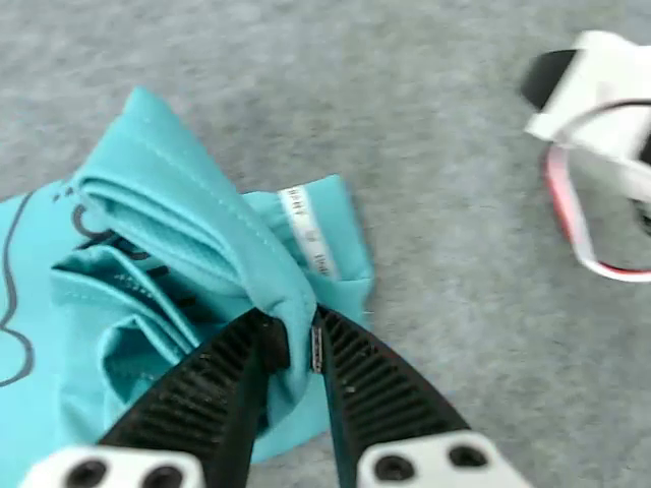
depth from camera for pixel (515, 124)
a: 28 cm
b: 42 cm
c: 19 cm
a
the depth at pixel (643, 43)?
a: 67 cm
b: 31 cm
b
Pixel (353, 229) is less than 10 cm from camera, true?
a: Yes
b: No
b
